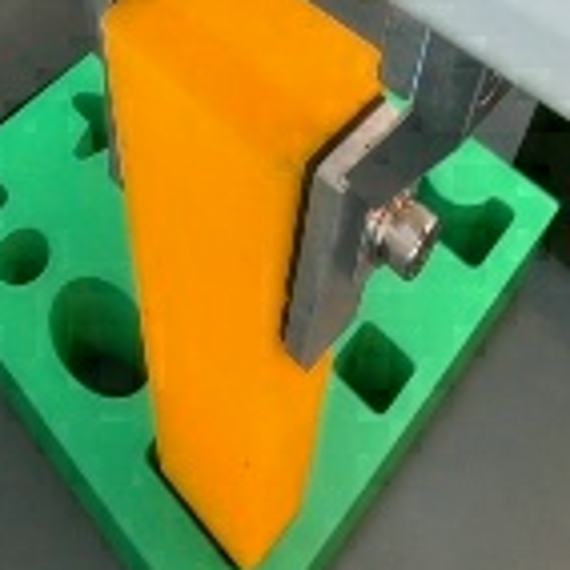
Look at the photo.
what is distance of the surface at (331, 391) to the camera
25.9 cm

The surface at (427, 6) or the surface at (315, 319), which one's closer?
the surface at (427, 6)

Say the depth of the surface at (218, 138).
11.7 cm

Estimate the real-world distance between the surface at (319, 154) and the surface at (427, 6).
3.9 cm

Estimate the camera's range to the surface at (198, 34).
12.6 cm

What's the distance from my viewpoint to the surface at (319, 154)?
11.3 cm

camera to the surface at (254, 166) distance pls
11.4 cm

